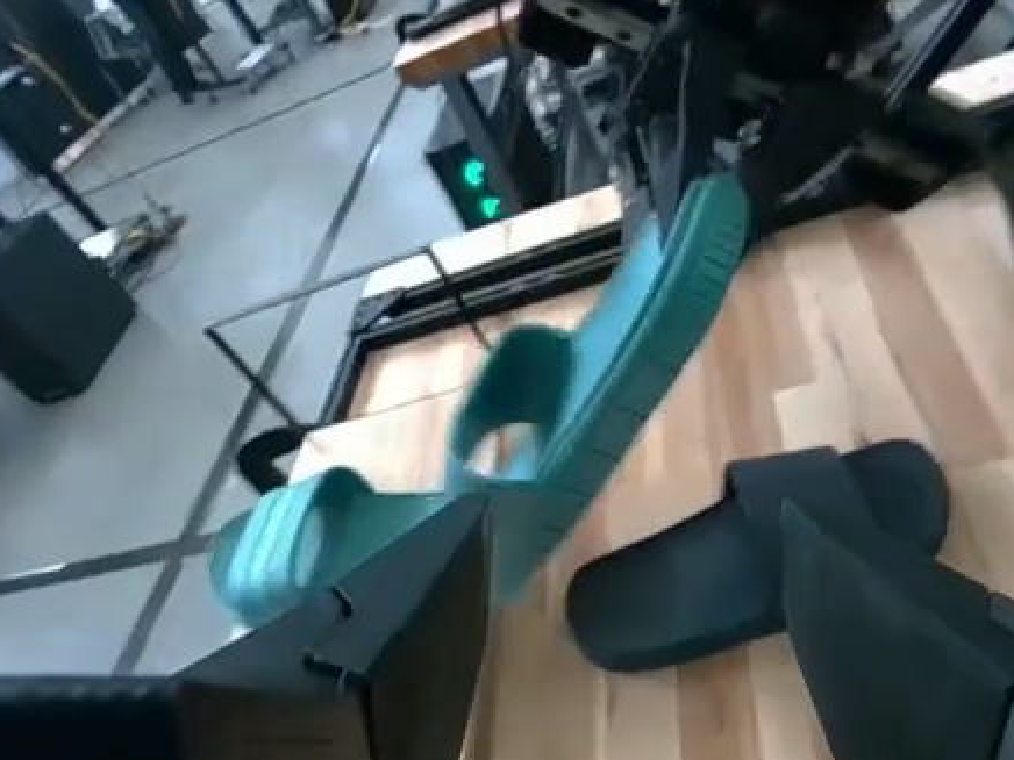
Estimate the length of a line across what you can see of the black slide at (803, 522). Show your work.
Real span ≈ 24.2 cm
Edges: (574, 637), (934, 458)
Span in pixels = sqrt((934 - 574)^2 + (637 - 458)^2) = 402 px
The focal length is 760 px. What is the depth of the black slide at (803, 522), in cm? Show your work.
Depth = focal length * real span / span in pixels = 760 * 24.2 / 402 = 45.8 cm
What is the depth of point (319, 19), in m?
6.047
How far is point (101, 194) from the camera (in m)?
4.852
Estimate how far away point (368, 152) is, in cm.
407.3
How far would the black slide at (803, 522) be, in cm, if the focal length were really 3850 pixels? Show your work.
Depth = focal length * real span / span in pixels = 3850 * 24.2 / 402 = 231.8 cm
